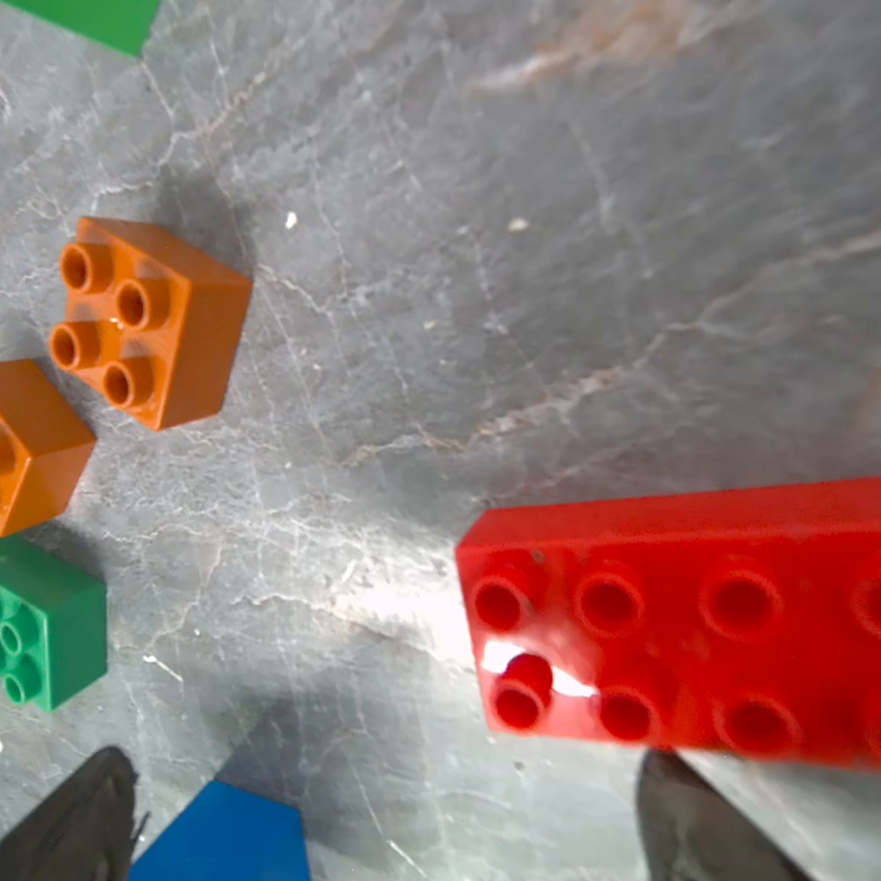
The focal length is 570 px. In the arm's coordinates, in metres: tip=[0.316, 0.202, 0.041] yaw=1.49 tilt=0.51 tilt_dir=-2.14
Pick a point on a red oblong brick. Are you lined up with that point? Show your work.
Red oblong brick: pixel (728, 637)
Where the gripper would land: (455, 668)
Error right in the picture ~ 0.046 m
Error up in the picture ~ 0.029 m
Picture right, in the arm's axes = (cos(yaw), sin(yaw)) = (cos(1.49), sin(1.49)) = (0.081, 0.997)
Picture up, in the arm's axes = (-sin(yaw), cos(yaw)) = (-0.997, 0.081)
Move = error right * picture right + error up * picture up = 0.046 * (0.081, 0.997) + 0.029 * (-0.997, 0.081) = (-0.025, 0.048) m
Goal = tip + move = (0.316, 0.202) + (-0.025, 0.048) = (0.291, 0.250) m
Distance to move = sqrt((-0.025)**2 + 0.048**2) = 0.054 m
Lined up (within 0.02 m)? 0.054 >= 0.02, so no
